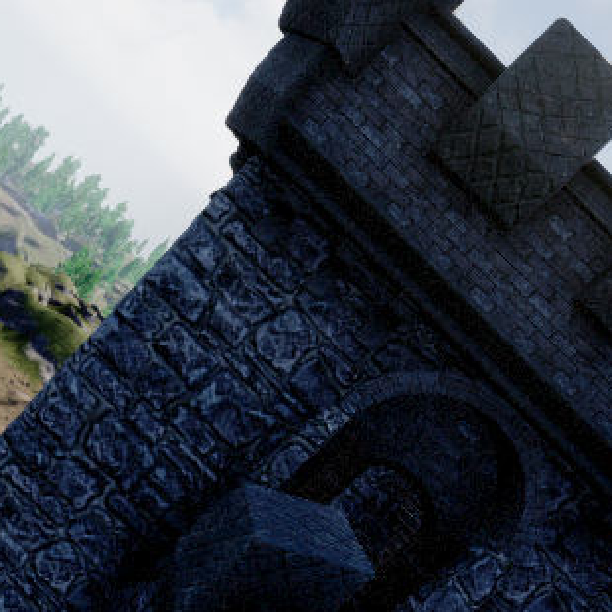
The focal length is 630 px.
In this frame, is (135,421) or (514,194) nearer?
(514,194)

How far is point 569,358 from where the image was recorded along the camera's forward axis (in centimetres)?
864

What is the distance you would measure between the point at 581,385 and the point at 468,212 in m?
2.61

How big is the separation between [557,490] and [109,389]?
6461 millimetres

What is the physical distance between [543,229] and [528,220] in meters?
0.23

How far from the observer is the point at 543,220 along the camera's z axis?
866cm

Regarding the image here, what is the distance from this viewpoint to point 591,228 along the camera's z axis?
867cm

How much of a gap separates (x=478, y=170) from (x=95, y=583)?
780 cm

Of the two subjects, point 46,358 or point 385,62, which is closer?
point 385,62

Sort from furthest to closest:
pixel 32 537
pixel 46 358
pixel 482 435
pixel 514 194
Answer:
pixel 46 358
pixel 482 435
pixel 32 537
pixel 514 194

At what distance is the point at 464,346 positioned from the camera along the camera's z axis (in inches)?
342

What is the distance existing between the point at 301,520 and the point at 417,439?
3943 millimetres

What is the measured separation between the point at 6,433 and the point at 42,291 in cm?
4434

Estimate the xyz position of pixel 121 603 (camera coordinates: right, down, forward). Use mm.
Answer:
(-2611, 4227, 8151)

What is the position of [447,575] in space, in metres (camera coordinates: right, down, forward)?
(2.10, 4.08, 9.42)

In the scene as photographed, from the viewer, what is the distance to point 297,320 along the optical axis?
9.04 m

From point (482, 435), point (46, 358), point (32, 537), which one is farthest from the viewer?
point (46, 358)

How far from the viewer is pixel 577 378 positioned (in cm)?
864

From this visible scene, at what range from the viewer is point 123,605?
806 cm

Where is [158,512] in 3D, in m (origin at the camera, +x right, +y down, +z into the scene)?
(-2.21, 3.10, 8.94)

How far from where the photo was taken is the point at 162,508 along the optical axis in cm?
895

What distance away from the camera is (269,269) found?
9044 millimetres
